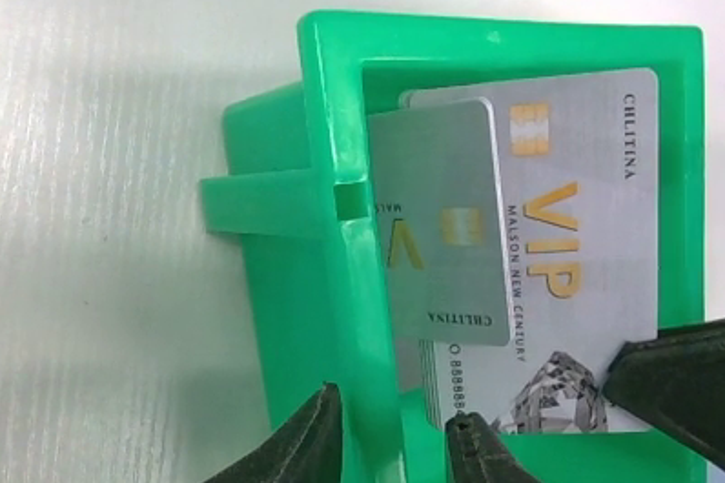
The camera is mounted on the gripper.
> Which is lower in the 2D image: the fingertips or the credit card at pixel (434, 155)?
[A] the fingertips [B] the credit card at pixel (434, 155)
A
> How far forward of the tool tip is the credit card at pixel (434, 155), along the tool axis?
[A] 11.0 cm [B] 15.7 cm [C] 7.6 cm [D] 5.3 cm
D
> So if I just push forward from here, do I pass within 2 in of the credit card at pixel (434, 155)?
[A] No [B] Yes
B
